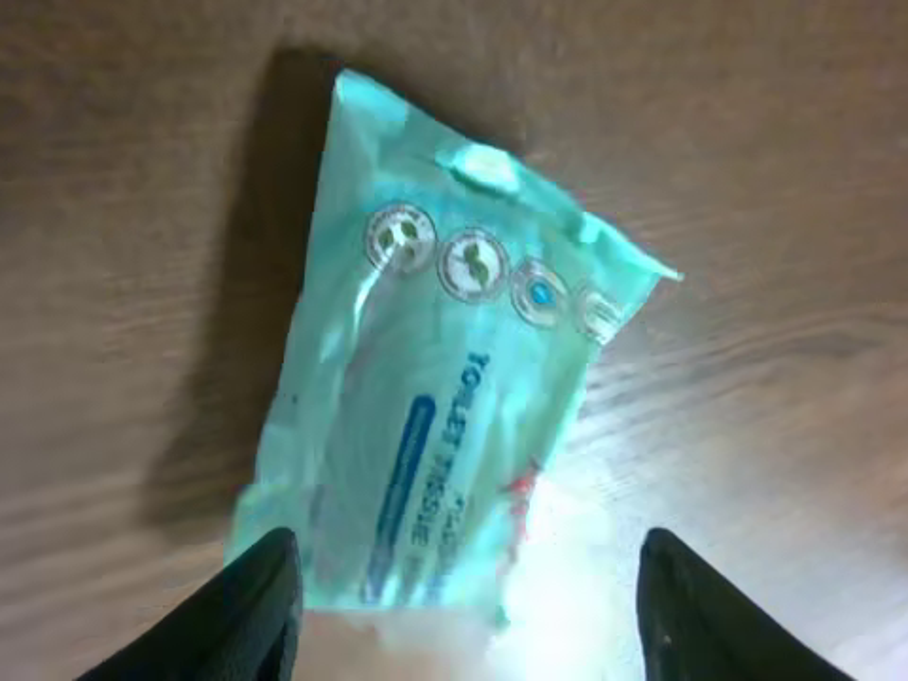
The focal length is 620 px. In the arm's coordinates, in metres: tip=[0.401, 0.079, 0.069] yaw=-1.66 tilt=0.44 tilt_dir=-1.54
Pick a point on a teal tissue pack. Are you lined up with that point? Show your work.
Teal tissue pack: at (437, 407)
Spot straight below the gripper: (389, 455)
Offset right in the picture ≈ 0.011 m
Offset up in the picture ≈ 0.009 m
Picture right, in the arm's axes = (cos(yaw), sin(yaw)) = (cos(-1.66), sin(-1.66)) = (-0.089, -0.996)
Picture up, in the arm's axes = (-sin(yaw), cos(yaw)) = (0.996, -0.089)
Move = offset right * picture right + offset up * picture up = 0.011 * (-0.089, -0.996) + 0.009 * (0.996, -0.089) = (0.008, -0.012) m
Goal = tip + move = (0.401, 0.079) + (0.008, -0.012) = (0.409, 0.067) m
Distance to move = sqrt(0.008^2 + (-0.012)^2) = 0.014 m
Lined up (within 0.02 m)? 0.014 < 0.02, so yes
